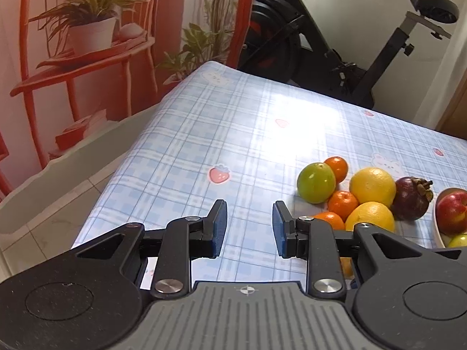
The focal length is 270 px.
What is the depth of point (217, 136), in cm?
37.9
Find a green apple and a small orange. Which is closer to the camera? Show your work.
Green apple: at (316, 182), depth ≈ 29.1 cm
Small orange: at (337, 169), depth ≈ 32.6 cm
Compare the depths: 29.1 < 32.6
Closer to the camera: green apple
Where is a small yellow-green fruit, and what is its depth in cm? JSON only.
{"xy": [462, 239], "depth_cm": 24.3}
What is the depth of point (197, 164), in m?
0.33
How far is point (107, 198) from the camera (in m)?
0.26
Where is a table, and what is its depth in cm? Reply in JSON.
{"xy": [187, 151], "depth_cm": 34.5}
